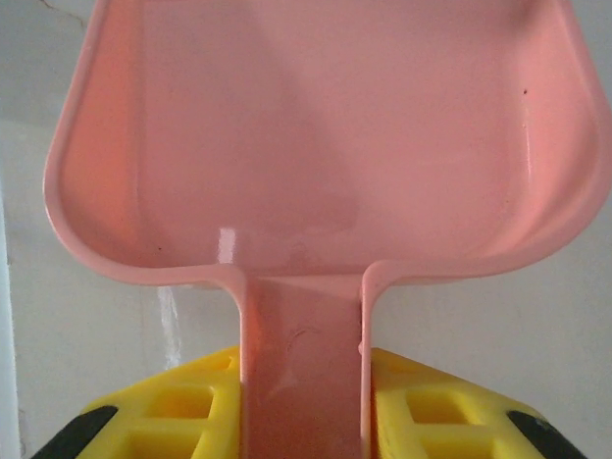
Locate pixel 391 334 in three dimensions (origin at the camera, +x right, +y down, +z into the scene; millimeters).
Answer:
(34, 41, 151)

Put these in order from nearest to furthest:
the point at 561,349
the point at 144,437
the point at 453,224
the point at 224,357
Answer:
the point at 144,437, the point at 224,357, the point at 453,224, the point at 561,349

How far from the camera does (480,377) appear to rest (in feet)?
0.488

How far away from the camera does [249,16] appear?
0.132 m

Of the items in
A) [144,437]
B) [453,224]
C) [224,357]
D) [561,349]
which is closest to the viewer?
[144,437]

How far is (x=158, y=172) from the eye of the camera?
0.122m

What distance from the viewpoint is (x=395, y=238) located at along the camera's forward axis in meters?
0.112

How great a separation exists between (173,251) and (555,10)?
127 millimetres

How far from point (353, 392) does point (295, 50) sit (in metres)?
0.106

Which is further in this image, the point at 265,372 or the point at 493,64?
the point at 493,64

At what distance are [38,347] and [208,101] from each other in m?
0.122

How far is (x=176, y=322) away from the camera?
154mm

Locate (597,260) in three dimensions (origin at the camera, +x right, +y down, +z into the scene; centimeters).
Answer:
(11.5, 1.2, 15.1)

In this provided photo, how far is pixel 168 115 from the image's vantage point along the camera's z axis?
12.6 cm

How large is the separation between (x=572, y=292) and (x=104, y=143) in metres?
0.176

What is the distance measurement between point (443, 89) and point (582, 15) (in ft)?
0.315

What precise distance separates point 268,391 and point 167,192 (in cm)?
7.3

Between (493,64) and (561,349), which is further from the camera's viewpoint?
(561,349)

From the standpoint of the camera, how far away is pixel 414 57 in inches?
4.75

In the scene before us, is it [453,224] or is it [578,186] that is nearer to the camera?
[578,186]

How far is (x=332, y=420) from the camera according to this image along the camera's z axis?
0.235 feet

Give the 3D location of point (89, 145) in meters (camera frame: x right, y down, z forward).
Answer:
(-0.061, -0.024, 0.108)

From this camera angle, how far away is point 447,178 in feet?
0.369
